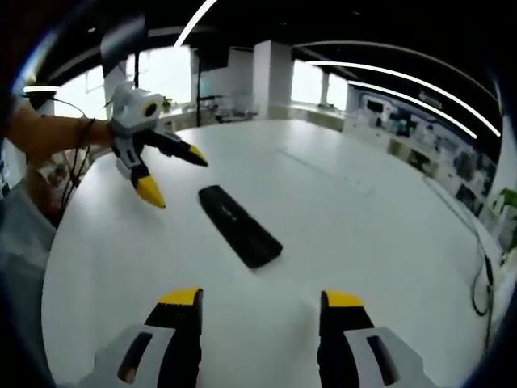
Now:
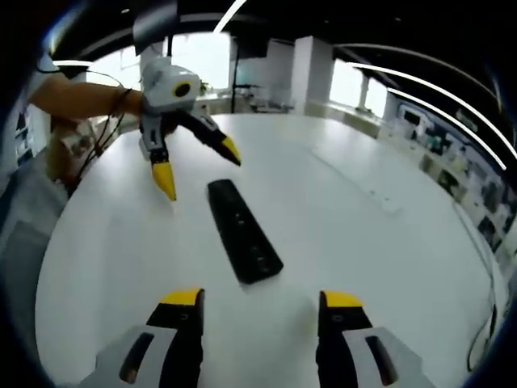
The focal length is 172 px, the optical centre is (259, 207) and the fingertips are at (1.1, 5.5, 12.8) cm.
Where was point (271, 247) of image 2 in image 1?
[268, 234]
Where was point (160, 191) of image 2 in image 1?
[147, 204]
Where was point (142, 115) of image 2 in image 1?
[115, 138]
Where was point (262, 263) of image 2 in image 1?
[263, 249]
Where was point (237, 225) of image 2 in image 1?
[231, 221]
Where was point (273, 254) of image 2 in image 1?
[271, 239]
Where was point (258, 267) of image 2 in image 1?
[259, 252]
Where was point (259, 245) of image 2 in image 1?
[256, 235]
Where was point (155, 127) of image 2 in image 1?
[129, 147]
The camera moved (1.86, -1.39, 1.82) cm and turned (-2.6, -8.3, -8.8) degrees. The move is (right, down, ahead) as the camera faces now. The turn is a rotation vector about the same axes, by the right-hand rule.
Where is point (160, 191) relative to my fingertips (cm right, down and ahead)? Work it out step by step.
Same point in image 1: (147, 204)
Lens distortion: too large to triangulate
Depth by eye ≈ 23.1 cm
Right of the camera ≈ -15.2 cm
Down from the camera ≈ -2.5 cm
Offset = (right, down, depth) - fingertips = (-15.2, -2.5, 23.1) - (1.1, 5.5, 12.8) = (-16.3, -8.0, 10.3) cm
Between the fingers? no
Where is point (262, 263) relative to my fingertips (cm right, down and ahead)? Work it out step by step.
Same point in image 1: (263, 249)
Lens distortion: small
With the camera's turn undone = (263, 249) rotated by (2.6, 8.3, 8.8) degrees = (282, 243)
Disparity in x = 282 - 262 = 20 px
Pixels from centre = 282 - 259 = 23 px
Depth = (focal length * move right - pixels from centre * move ahead) / disparity = (172 * 1.86 - 23 * 1.82) / 20 = (319.92 - 41.86) / 20 = 278.06 / 20 = 13.9 cm
Right of the camera ≈ 0.3 cm
Down from the camera ≈ 4.8 cm
Offset = (right, down, depth) - fingertips = (0.3, 4.8, 13.9) - (1.1, 5.5, 12.8) = (-0.8, -0.7, 1.1) cm
Between the fingers? maybe
